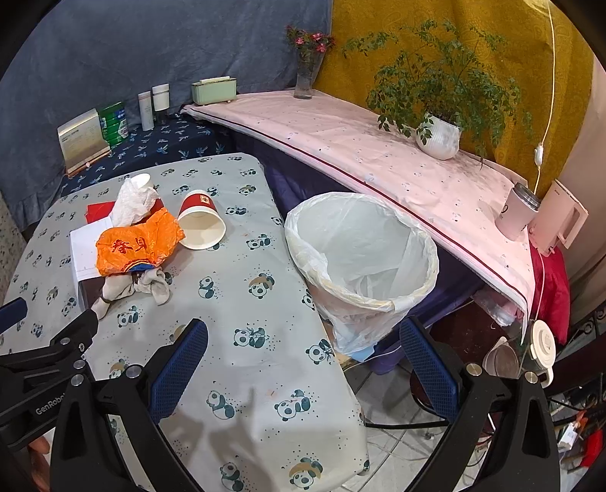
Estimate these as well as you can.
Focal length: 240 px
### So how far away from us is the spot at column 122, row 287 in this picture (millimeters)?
233 millimeters

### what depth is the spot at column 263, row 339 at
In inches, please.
9.7 inches

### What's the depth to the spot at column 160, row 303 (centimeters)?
25.8 centimeters

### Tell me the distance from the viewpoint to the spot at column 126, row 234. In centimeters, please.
25.8 centimeters

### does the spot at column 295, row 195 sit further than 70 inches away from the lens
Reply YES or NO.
NO

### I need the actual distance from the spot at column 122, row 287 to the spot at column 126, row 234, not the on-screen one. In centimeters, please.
7.3 centimeters

